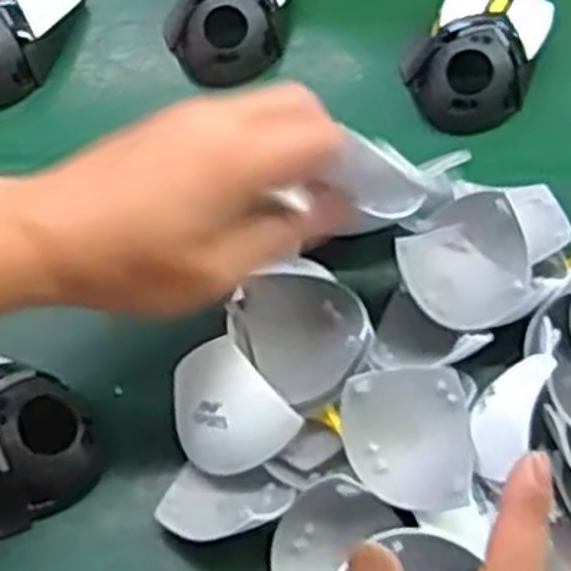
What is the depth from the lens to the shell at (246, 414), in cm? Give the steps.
Opposite edges: (178, 363), (266, 461)
Physical size parallel to the image plane ≈ 5.7 cm
Size in pixels = √((266 − 178)² + (461 − 363)²) = 132 px
Focal length ≈ 960 px
Distance from the camera = focal length × physical size / size in pixels = 960 × 5.7 / 132 = 41.5 cm
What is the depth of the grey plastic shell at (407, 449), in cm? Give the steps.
Opposite edges: (414, 366), (414, 514)
Physical size parallel to the image plane ≈ 6.1 cm
Size in pixels = 514 − 366 = 148 px
Distance from the camera = focal length × physical size / size in pixels = 960 × 6.1 / 148 = 39.6 cm
